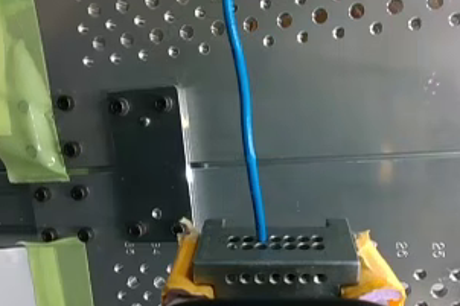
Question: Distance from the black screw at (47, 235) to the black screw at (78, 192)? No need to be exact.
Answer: 4 cm

